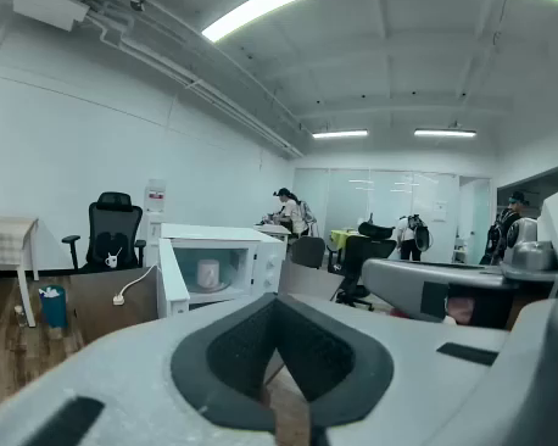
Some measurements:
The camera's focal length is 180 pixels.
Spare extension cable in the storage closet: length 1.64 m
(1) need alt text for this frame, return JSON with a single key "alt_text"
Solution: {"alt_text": "Wide-angle view past a dark gripper in a white-walled room with a small open microwave, office chairs and people in the background"}
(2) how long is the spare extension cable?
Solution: The spare extension cable is 1.64 m long.
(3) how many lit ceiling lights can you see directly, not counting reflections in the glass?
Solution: There are three lit ceiling lights.
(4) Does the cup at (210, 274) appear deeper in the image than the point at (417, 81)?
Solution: no
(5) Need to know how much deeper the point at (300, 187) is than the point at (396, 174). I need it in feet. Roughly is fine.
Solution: Roughly 4 ft farther from the camera.
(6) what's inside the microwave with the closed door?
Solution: door's open; a whitish cup is inside
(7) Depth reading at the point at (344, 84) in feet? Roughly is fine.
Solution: Roughly 10 ft.
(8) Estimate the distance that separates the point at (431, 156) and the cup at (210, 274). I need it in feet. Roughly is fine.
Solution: The distance is about 17 ft.
